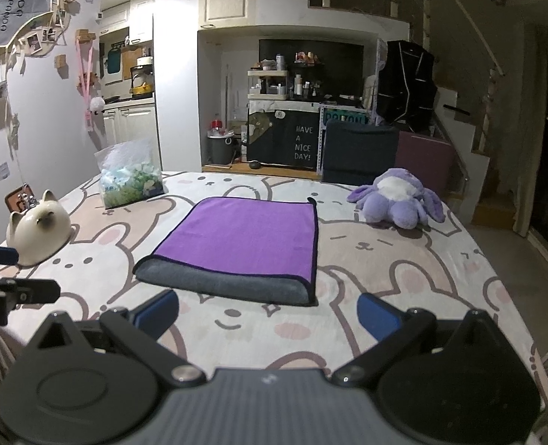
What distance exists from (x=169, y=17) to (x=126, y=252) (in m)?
2.287

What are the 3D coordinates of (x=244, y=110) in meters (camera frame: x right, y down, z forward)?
(-0.286, -1.107, 2.573)

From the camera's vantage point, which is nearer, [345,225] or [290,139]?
[345,225]

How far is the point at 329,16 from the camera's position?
1.621 metres

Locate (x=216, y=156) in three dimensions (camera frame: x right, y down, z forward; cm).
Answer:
(-51.8, -59.6, 243.5)

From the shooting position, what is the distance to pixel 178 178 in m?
0.825

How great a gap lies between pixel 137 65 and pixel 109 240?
2371 mm

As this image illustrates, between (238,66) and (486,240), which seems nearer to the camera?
(486,240)

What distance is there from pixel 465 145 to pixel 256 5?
204.3cm

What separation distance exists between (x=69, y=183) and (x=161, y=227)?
2.802ft

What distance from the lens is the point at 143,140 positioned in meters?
0.686

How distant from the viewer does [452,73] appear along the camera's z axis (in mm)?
1665

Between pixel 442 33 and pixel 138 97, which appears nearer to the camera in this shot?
pixel 442 33

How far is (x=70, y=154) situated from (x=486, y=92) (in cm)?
293.3

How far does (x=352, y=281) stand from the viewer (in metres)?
0.442

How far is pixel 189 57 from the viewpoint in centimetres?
193.8

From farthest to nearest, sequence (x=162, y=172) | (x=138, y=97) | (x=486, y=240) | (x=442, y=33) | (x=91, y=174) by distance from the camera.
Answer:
(x=138, y=97) → (x=486, y=240) → (x=442, y=33) → (x=91, y=174) → (x=162, y=172)

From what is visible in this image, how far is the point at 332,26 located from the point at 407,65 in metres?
0.628

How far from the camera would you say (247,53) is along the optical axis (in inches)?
89.34

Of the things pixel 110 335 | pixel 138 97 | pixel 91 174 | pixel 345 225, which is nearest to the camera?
pixel 110 335

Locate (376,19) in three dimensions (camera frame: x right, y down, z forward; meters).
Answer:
(0.772, -1.522, 1.562)

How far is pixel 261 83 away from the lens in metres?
2.124

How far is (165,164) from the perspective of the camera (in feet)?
8.139
